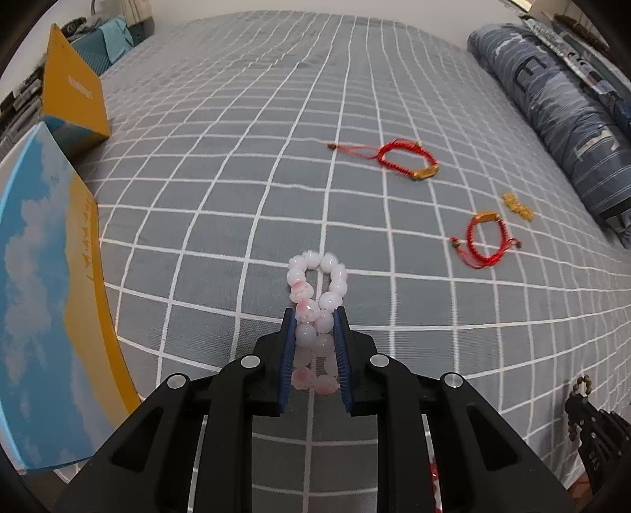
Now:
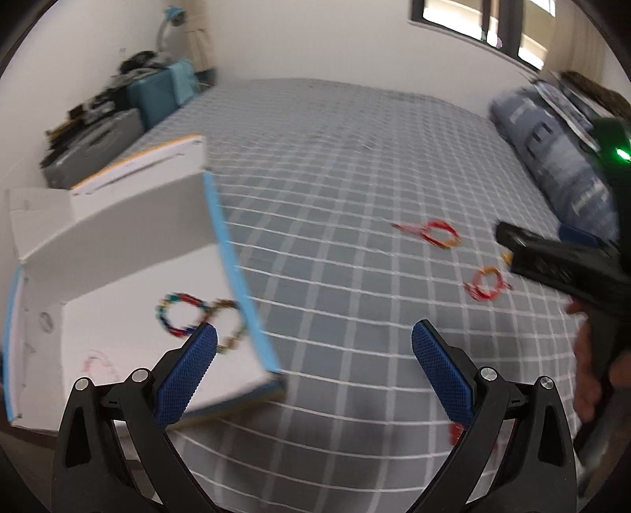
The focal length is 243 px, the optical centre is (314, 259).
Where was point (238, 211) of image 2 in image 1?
[120, 162]
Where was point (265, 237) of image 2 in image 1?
[139, 190]
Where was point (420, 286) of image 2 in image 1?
[374, 244]
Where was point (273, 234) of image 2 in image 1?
[149, 184]
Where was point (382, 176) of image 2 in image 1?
[324, 91]
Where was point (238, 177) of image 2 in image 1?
[138, 120]
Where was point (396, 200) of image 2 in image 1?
[342, 116]
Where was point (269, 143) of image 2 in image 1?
[188, 76]
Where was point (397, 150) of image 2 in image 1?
[351, 66]
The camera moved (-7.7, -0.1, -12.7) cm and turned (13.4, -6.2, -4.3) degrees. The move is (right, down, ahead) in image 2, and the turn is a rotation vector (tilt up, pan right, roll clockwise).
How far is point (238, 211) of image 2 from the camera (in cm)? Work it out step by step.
Same point in image 1: (120, 162)
Lens distortion: too large to triangulate
Depth by eye ≈ 38.2 cm
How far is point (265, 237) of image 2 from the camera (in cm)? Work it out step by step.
Same point in image 1: (139, 190)
Lens distortion: too large to triangulate
Depth by eye ≈ 34.4 cm
